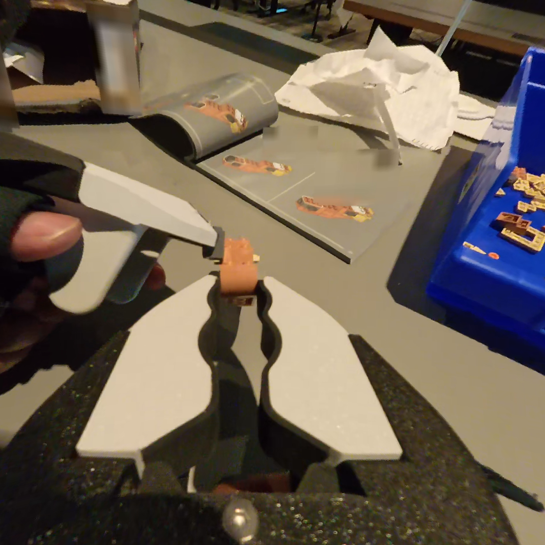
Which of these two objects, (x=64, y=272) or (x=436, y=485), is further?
(x=64, y=272)

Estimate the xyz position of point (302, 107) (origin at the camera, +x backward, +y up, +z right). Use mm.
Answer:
(-437, 209, 34)

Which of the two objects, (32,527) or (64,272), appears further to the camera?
(64,272)

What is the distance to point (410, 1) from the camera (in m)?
1.697

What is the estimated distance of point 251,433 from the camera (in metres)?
0.158

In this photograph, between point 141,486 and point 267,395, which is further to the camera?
point 267,395

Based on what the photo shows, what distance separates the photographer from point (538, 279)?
20.0 centimetres

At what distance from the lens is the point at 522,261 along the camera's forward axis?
0.958 feet

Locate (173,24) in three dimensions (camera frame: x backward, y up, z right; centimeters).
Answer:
(-64.8, 47.6, -20.0)

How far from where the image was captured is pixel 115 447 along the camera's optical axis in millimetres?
57

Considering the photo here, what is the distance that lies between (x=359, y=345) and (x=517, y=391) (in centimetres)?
17.5

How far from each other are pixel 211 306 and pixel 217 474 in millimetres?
94

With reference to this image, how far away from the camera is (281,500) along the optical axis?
0.160 feet

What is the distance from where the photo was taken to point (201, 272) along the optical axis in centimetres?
22.9

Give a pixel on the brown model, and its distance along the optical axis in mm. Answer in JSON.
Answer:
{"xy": [238, 263], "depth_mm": 136}

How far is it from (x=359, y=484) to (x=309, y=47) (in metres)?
0.757

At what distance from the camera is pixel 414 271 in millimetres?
267

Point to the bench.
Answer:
(372, 334)

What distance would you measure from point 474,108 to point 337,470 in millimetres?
581
